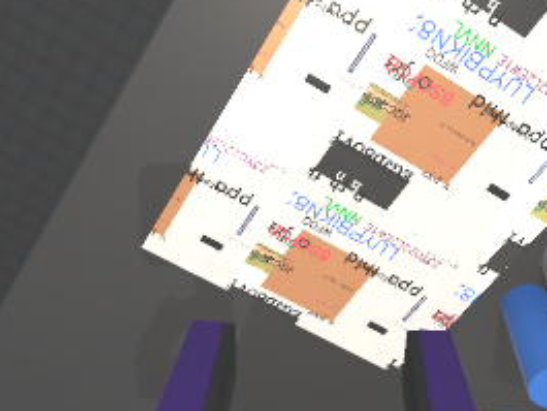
Prompt: Find the depth of the spot at pixel (x=157, y=387). I need it in centimetres.
Response: 52.2

Prompt: quick q: the spot at pixel (x=71, y=96) farther from cam than the spot at pixel (x=242, y=215)? Write 1 for yes and 0 for no.
Response: 1

Prompt: Need depth of the cylinder at (x=541, y=348) from the camera. I need it in centimetres.
Response: 39.4

Prompt: Is the spot at pixel (x=335, y=131) less than 30 cm from the camera? Write 1 for yes and 0 for no.
Response: 0

Prompt: Please compute the straight-line distance between the spot at pixel (x=71, y=96) and the cylinder at (x=541, y=348). I need it in centimetres.
Response: 101.7

